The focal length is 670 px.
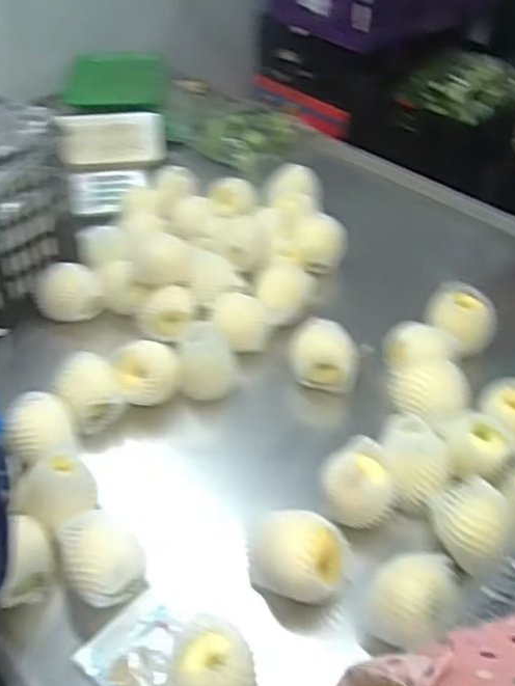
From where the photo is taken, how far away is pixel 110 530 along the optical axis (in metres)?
0.730

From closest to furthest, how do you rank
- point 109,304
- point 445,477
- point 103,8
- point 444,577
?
point 444,577
point 445,477
point 109,304
point 103,8

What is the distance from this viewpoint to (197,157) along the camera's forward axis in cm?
141.7

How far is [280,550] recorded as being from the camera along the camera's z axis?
0.726 m

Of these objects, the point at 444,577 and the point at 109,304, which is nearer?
the point at 444,577

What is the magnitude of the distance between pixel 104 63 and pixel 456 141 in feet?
3.012

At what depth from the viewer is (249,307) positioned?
101.0 centimetres

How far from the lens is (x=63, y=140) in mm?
960

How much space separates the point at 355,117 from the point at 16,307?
1168mm

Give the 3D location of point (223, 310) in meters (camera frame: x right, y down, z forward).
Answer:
(-0.049, -0.047, 0.977)

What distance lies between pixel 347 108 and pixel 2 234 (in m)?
1.187

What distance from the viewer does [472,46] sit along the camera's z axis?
2063 mm

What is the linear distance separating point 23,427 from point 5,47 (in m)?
1.066

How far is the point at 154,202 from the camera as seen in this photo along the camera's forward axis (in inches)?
47.57

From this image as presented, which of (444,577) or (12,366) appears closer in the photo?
(444,577)

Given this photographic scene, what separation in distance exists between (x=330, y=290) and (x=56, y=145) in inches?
19.52

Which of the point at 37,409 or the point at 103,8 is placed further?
the point at 103,8

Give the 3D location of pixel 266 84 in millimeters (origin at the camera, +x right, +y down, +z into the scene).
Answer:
(27, -791, 2009)

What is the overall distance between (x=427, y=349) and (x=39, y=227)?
0.592m

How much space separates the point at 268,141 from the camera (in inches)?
54.00

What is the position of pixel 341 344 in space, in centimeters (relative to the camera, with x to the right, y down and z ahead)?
(11.5, 0.1, 93.1)

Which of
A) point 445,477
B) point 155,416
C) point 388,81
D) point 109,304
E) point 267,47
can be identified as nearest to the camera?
point 445,477

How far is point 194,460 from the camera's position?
2.995 feet
